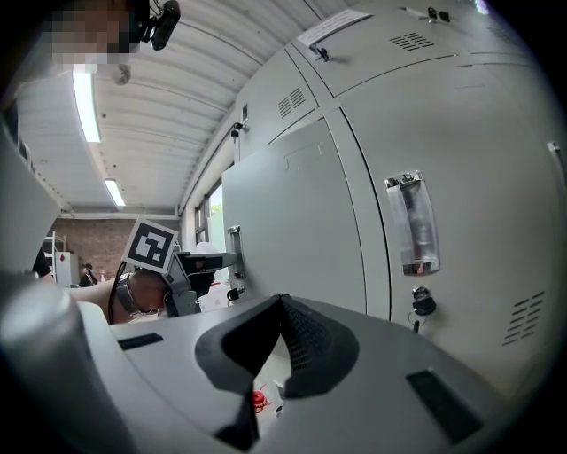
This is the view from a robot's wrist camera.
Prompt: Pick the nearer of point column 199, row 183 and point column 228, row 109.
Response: point column 228, row 109

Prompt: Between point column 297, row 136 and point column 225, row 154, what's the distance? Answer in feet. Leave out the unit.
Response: 6.4

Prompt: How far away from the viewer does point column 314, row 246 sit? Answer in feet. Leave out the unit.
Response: 0.6

